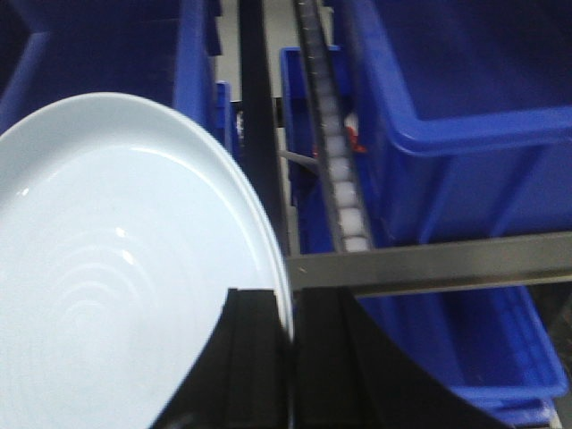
Please report the distance between the lens and the roller track at 335,151.
A) 52.3 cm
B) 174.6 cm
C) 95.6 cm
D) 319.1 cm
A

Estimate the distance between the camera and the pale bluish-white plate at 116,267.
A) 71.7 cm
B) 33.6 cm
C) 15.8 cm
D) 7.4 cm
C

Tell me the distance from the viewpoint to the point at 156,223.
A) 9.9 cm
B) 37.6 cm
C) 15.5 cm
D) 24.1 cm
C

What's the z-distance of the point at 169,257 from the camera?
A) 6.6 cm
B) 15.1 cm
C) 10.0 cm
B

How far does the point at 438,92 lie from the point of view of this shot?
A) 113.3 cm
B) 25.9 cm
C) 54.2 cm
D) 12.4 cm
C

